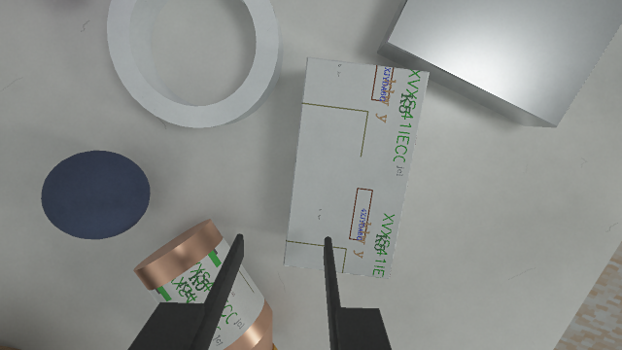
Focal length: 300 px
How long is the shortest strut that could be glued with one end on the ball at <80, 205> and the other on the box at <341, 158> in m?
0.095

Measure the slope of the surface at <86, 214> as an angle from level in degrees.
23

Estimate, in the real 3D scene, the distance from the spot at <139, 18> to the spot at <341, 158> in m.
0.151

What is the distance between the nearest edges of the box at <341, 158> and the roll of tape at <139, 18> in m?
0.019

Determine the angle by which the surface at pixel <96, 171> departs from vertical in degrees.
37

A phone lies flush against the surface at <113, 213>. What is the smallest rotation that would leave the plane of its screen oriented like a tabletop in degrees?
50

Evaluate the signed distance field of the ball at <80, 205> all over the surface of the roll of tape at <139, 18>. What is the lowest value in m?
0.035

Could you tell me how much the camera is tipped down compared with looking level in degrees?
79

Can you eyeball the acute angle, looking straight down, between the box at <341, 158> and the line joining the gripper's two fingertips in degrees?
85

